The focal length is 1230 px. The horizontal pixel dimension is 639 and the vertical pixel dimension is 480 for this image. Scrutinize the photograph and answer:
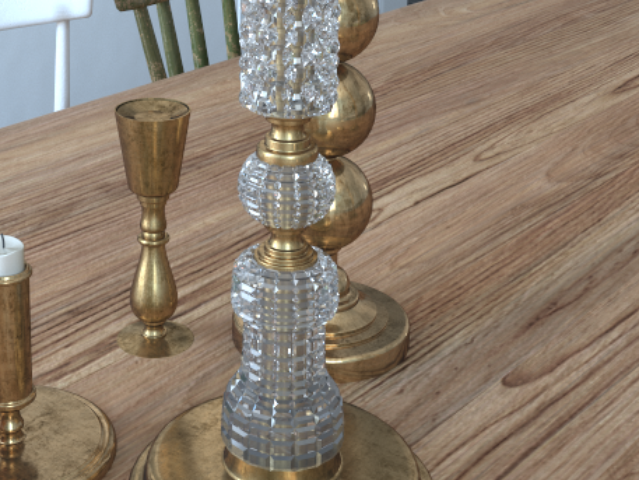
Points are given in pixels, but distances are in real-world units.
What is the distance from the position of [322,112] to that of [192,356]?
0.24 meters

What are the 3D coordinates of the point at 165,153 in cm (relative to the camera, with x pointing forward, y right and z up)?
(66, -8, 5)

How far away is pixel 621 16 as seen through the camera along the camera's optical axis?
4.83 feet

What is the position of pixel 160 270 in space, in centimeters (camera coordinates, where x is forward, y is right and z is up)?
(70, -9, -2)

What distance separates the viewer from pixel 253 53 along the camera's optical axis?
0.50 metres

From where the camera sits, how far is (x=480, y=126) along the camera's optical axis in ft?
3.56

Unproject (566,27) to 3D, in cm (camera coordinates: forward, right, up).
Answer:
(141, 28, 24)

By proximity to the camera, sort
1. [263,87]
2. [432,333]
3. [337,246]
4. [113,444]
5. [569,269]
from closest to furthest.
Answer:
[263,87] → [113,444] → [337,246] → [432,333] → [569,269]

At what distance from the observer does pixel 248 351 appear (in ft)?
1.82

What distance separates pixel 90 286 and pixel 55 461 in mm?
194

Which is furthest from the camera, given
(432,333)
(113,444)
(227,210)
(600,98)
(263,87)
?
(600,98)

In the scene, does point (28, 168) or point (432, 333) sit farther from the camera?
point (28, 168)

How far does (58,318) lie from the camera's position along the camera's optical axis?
737mm

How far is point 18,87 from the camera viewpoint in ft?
8.16

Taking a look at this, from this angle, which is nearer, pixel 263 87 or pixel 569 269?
pixel 263 87

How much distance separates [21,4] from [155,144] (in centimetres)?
51

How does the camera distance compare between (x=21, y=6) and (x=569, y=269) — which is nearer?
(x=569, y=269)

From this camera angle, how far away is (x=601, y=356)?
2.40ft

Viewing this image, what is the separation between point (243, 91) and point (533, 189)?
48cm

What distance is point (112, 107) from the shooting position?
3.56 ft

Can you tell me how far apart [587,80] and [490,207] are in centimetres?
36

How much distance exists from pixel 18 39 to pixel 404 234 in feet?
5.77

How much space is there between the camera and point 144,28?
121cm
